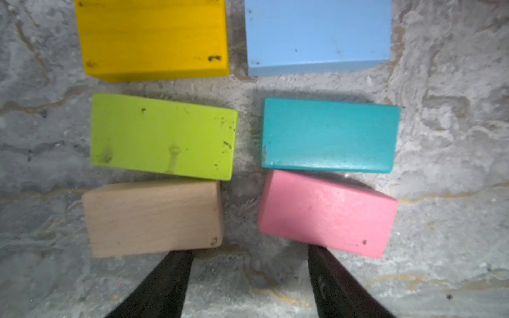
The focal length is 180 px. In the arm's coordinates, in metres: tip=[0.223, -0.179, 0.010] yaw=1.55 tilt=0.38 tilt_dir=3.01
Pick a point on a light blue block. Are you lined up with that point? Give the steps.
Light blue block: at (305, 35)
Where the gripper would land: (250, 247)
Error right in the image ≈ 0.021 m
Error up in the image ≈ 0.095 m
Image right, in the arm's axes = (cos(yaw), sin(yaw)) = (cos(1.55), sin(1.55)) = (0.021, 1.000)
Image up, in the arm's axes = (-sin(yaw), cos(yaw)) = (-1.000, 0.021)
Move = error right * image right + error up * image up = 0.021 * (0.021, 1.000) + 0.095 * (-1.000, 0.021) = (-0.095, 0.023) m
New position = tip + move = (0.223, -0.179) + (-0.095, 0.023) = (0.128, -0.156) m
Distance to move = sqrt((-0.095)^2 + 0.023^2) = 0.098 m
Lined up (within 0.02 m)? 0.098 >= 0.02, so no
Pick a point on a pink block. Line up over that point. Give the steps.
Pink block: at (315, 211)
Where the gripper would land: (250, 247)
Error right in the image ≈ 0.029 m
Error up in the image ≈ 0.025 m
Image right, in the arm's axes = (cos(yaw), sin(yaw)) = (cos(1.55), sin(1.55)) = (0.021, 1.000)
Image up, in the arm's axes = (-sin(yaw), cos(yaw)) = (-1.000, 0.021)
Move = error right * image right + error up * image up = 0.029 * (0.021, 1.000) + 0.025 * (-1.000, 0.021) = (-0.024, 0.030) m
New position = tip + move = (0.223, -0.179) + (-0.024, 0.030) = (0.199, -0.149) m
Distance to move = sqrt((-0.024)^2 + 0.030^2) = 0.038 m
Lined up to begin with (within 0.02 m)? 0.038 >= 0.02, so no
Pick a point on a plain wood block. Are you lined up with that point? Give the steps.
Plain wood block: at (151, 216)
Where the gripper would land: (250, 247)
Error right in the image ≈ -0.046 m
Error up in the image ≈ 0.023 m
Image right, in the arm's axes = (cos(yaw), sin(yaw)) = (cos(1.55), sin(1.55)) = (0.021, 1.000)
Image up, in the arm's axes = (-sin(yaw), cos(yaw)) = (-1.000, 0.021)
Move = error right * image right + error up * image up = -0.046 * (0.021, 1.000) + 0.023 * (-1.000, 0.021) = (-0.024, -0.046) m
New position = tip + move = (0.223, -0.179) + (-0.024, -0.046) = (0.199, -0.225) m
Distance to move = sqrt((-0.024)^2 + (-0.046)^2) = 0.052 m
Lined up (within 0.02 m)? 0.052 >= 0.02, so no
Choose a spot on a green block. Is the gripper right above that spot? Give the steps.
Green block: at (151, 135)
Where the gripper would land: (250, 247)
Error right in the image ≈ -0.043 m
Error up in the image ≈ 0.058 m
Image right, in the arm's axes = (cos(yaw), sin(yaw)) = (cos(1.55), sin(1.55)) = (0.021, 1.000)
Image up, in the arm's axes = (-sin(yaw), cos(yaw)) = (-1.000, 0.021)
Move = error right * image right + error up * image up = -0.043 * (0.021, 1.000) + 0.058 * (-1.000, 0.021) = (-0.059, -0.042) m
New position = tip + move = (0.223, -0.179) + (-0.059, -0.042) = (0.164, -0.221) m
Distance to move = sqrt((-0.059)^2 + (-0.042)^2) = 0.072 m
Lined up (within 0.02 m)? 0.072 >= 0.02, so no
